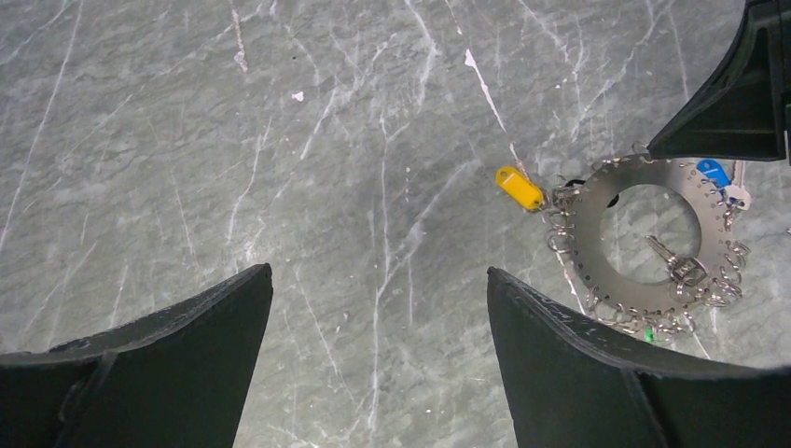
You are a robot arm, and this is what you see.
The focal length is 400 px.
If we cropped this photo down to only its right half, would the bare metal key located at (x=685, y=268) still be in it?
=> Yes.
Which half of the photo, right or left, would you crop off to get rid of the yellow key located at (x=515, y=184)?
=> Right.
If the yellow key located at (x=515, y=184) and the bare metal key located at (x=685, y=268) traded places, would the yellow key located at (x=515, y=184) end up to the right or left of the bare metal key located at (x=685, y=268)?
=> Right.
Is the silver key located at (x=737, y=193)'s pixel x-coordinate greater than half the image width?
=> Yes.
